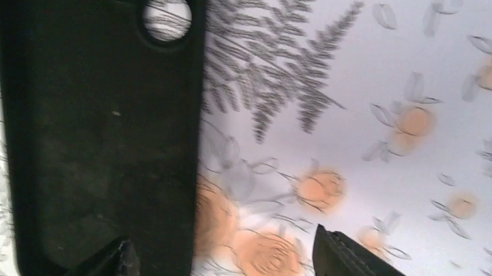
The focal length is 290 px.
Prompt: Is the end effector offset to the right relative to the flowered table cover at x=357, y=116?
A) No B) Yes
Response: A)

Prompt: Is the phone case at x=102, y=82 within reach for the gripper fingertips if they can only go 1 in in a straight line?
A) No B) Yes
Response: A)

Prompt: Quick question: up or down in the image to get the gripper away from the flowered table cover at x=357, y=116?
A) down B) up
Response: A)

